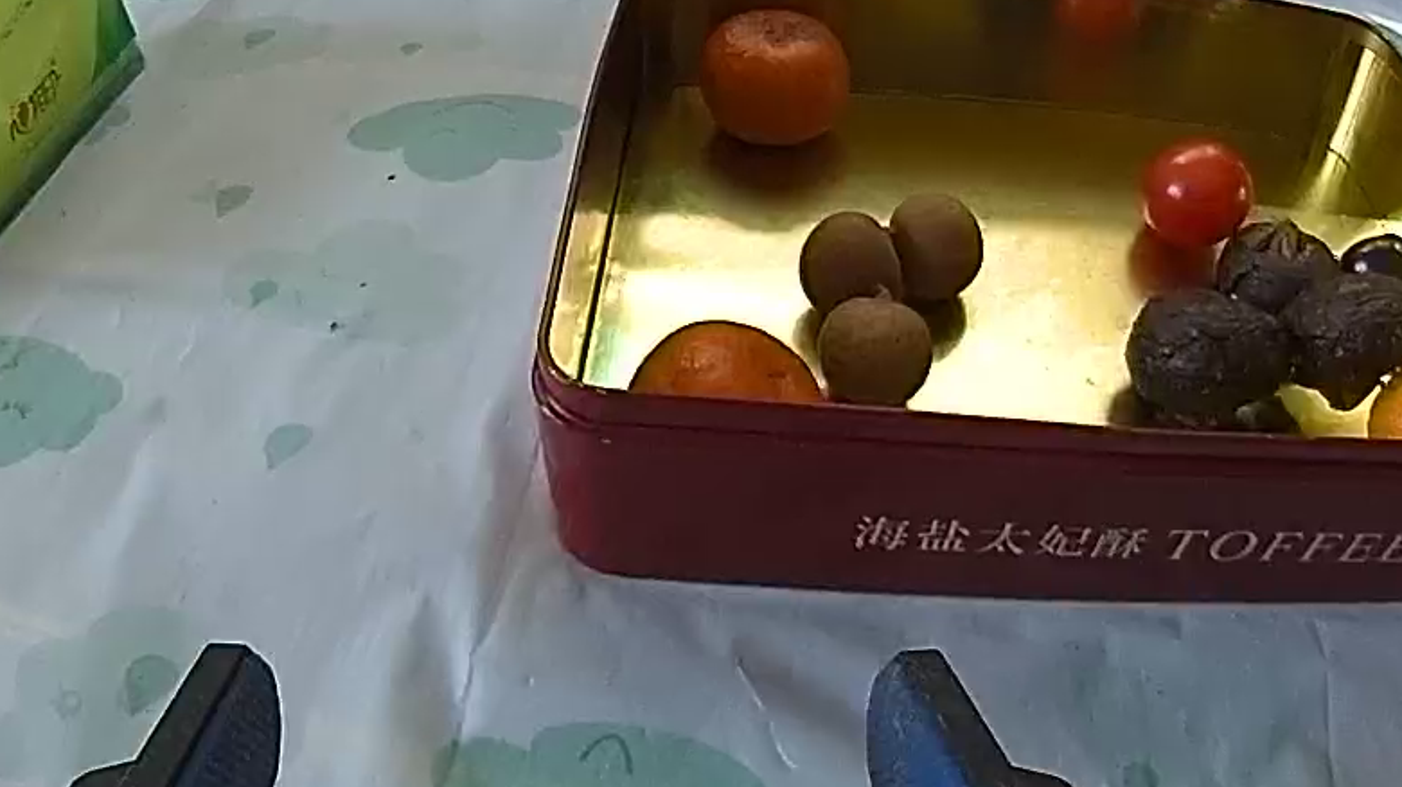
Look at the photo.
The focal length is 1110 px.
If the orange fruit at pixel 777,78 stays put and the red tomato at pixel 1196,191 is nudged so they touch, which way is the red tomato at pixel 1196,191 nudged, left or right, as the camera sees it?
Left.

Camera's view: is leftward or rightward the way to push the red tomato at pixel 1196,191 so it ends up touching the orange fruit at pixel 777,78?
Leftward.

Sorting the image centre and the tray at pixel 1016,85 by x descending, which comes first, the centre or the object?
The object.

